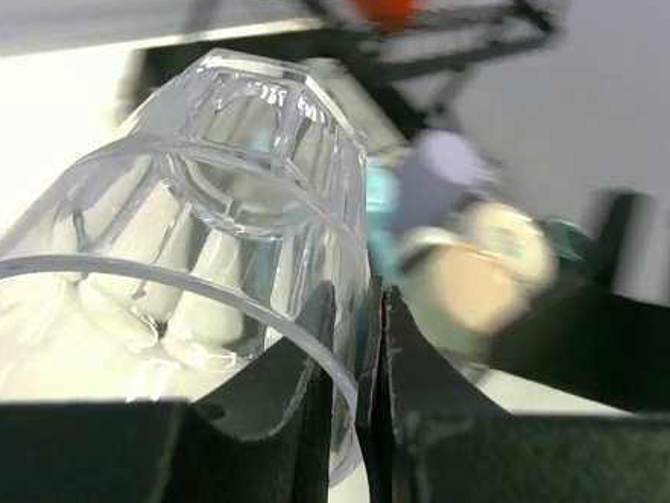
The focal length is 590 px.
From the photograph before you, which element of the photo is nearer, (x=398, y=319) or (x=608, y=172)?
(x=398, y=319)

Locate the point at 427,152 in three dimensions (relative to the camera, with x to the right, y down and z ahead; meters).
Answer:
(0.078, -0.082, 0.488)

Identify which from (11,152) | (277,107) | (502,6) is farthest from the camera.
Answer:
(502,6)

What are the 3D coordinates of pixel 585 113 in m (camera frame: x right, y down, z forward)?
(0.298, -0.164, 0.673)

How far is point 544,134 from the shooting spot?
2.354 feet

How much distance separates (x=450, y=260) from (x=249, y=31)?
1.539 ft

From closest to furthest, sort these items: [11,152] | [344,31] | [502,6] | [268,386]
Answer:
[268,386] → [344,31] → [11,152] → [502,6]

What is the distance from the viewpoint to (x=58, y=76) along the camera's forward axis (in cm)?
56.7

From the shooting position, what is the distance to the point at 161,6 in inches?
26.20

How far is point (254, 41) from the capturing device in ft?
2.08

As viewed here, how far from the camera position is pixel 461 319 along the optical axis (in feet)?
1.26

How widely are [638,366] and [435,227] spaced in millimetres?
279

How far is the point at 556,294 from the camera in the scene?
0.789 feet

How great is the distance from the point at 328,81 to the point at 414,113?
4.64 inches

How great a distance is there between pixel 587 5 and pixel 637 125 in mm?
146

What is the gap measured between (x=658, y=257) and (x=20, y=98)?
689mm

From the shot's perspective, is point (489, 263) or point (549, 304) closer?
point (549, 304)

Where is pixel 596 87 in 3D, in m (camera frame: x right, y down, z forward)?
(0.302, -0.190, 0.653)

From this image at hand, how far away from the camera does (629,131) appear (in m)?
0.65

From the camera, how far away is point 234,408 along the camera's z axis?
0.08 meters

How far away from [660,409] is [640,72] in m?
0.51

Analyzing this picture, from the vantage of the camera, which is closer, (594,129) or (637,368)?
(637,368)

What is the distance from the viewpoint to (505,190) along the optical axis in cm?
78.5
